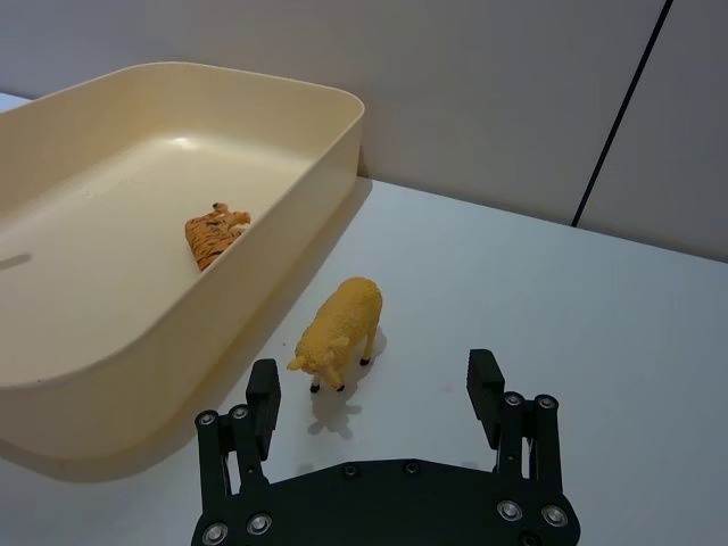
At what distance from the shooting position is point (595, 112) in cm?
34.4

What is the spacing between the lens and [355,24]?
371 mm

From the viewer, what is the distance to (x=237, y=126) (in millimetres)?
466

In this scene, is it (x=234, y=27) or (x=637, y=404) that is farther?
(x=234, y=27)

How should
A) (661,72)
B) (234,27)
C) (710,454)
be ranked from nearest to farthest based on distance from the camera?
1. (710,454)
2. (661,72)
3. (234,27)

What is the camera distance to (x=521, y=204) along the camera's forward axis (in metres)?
0.416

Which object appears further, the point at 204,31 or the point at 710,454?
the point at 204,31

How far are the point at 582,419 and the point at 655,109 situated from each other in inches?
9.17

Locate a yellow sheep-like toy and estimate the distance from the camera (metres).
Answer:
[341,329], 0.232 metres

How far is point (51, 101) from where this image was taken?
36.3 centimetres

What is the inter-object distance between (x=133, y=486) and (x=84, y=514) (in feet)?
0.077

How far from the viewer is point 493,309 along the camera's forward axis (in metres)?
0.330

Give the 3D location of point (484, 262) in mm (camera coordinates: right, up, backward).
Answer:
(99, 9, -366)

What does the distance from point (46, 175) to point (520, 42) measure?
15.63 inches

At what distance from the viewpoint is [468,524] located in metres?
0.100

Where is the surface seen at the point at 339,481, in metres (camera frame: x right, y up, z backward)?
(-0.006, -0.051, -0.110)

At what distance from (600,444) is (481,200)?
24.3 cm

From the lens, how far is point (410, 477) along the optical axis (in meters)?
0.111
